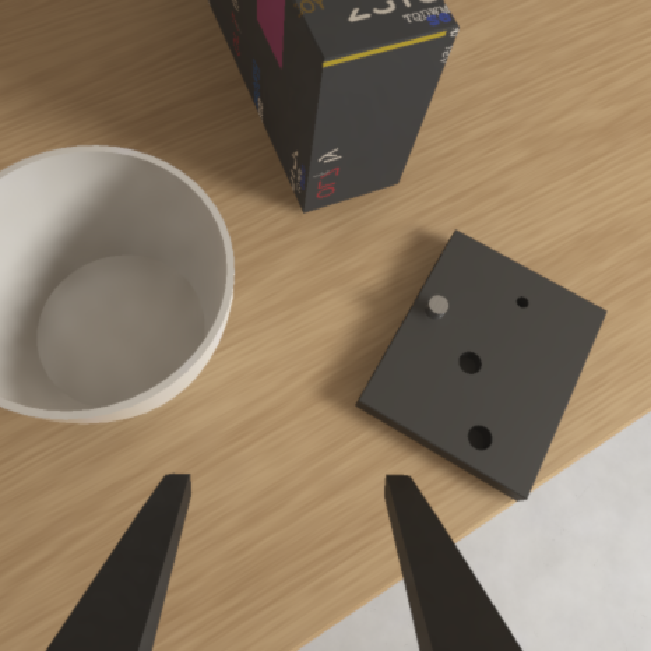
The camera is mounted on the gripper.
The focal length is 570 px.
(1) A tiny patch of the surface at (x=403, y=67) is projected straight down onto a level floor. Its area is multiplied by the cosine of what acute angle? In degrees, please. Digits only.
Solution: 90
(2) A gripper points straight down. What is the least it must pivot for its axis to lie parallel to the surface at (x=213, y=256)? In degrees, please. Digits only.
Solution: 11
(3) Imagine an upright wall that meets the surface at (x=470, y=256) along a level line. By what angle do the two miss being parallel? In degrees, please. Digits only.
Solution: 90
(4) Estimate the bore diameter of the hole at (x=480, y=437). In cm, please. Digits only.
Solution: 1
